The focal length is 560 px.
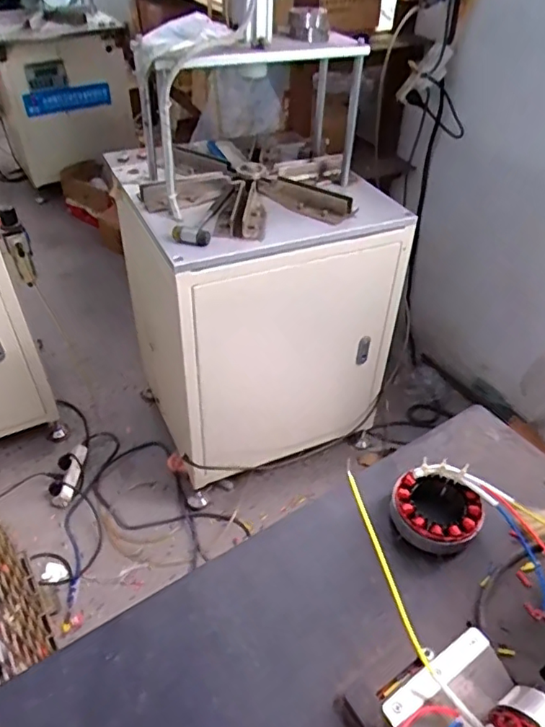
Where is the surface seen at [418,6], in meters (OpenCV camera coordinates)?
(0.364, -0.889, 1.385)

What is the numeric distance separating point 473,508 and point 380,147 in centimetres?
131.4

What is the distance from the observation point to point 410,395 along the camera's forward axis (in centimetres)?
178.0

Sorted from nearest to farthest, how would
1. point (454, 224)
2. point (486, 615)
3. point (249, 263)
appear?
point (486, 615) → point (249, 263) → point (454, 224)

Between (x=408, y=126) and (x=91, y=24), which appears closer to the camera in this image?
(x=408, y=126)

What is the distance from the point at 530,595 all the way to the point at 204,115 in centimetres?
157.6

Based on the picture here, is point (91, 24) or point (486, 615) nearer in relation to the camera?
point (486, 615)

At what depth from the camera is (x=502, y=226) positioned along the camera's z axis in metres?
1.673

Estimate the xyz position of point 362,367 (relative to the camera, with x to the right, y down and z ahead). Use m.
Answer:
(0.222, 0.010, 1.377)

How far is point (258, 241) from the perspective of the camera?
108.4 cm

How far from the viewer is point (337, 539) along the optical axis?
1.758ft

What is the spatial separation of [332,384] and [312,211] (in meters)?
0.432

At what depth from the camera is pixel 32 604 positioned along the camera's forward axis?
3.541 feet

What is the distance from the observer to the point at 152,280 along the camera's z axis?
1.336 m

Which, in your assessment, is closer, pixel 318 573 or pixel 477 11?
pixel 318 573

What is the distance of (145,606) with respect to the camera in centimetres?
49.7

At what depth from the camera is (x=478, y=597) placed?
1.694ft

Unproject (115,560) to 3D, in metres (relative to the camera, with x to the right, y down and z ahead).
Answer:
(-0.384, 0.483, 1.361)

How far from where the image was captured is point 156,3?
2413 millimetres

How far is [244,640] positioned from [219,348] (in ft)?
2.515

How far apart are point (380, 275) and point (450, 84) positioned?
62.5cm

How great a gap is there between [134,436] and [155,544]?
0.351 metres

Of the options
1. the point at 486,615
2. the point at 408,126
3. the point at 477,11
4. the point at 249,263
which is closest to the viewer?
the point at 486,615
